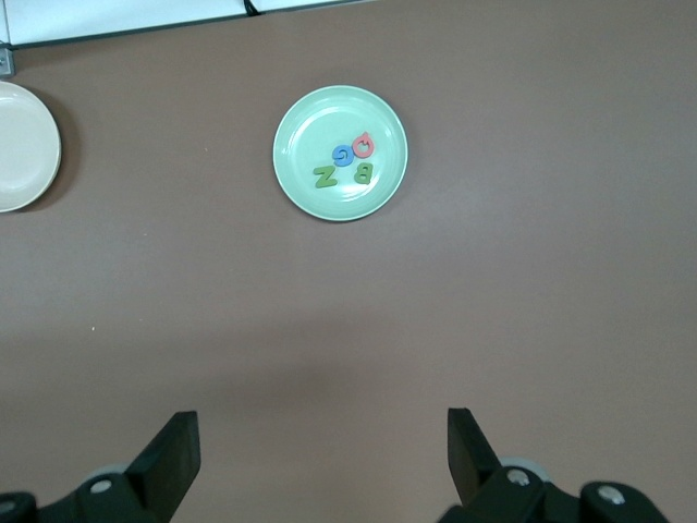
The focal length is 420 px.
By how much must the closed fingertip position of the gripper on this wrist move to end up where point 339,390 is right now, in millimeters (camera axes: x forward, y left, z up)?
(486, 8, -137)

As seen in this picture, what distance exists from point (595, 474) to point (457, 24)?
71.3cm

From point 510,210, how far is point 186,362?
55.1cm

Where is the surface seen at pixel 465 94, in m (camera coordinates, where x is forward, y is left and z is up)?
(0.632, -0.172, 0.254)

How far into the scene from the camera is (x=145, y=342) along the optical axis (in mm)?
662

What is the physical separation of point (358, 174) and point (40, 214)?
1.673 ft

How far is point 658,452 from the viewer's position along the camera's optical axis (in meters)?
0.630

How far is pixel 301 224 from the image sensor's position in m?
0.647

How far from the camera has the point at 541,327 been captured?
0.634m

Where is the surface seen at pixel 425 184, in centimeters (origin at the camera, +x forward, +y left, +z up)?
(63.7, -11.2, 11.9)

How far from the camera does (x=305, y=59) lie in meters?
0.641

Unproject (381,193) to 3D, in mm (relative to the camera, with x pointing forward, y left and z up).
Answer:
(625, -45, 103)

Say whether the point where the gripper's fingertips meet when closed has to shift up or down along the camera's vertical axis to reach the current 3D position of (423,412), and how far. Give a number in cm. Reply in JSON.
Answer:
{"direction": "down", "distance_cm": 16.9}

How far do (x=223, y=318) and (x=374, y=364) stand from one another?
24.4cm

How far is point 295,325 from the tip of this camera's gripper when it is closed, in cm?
49.4

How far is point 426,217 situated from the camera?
638mm

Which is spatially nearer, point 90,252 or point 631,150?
point 631,150

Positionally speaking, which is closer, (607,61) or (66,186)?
(607,61)

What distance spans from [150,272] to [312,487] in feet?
1.381

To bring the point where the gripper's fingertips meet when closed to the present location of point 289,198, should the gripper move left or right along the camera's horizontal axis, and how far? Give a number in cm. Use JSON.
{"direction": "left", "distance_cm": 8.4}

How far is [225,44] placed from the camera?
2.122 feet

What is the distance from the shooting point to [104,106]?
0.657 meters

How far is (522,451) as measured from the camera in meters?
0.638

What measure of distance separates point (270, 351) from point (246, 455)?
17.1cm
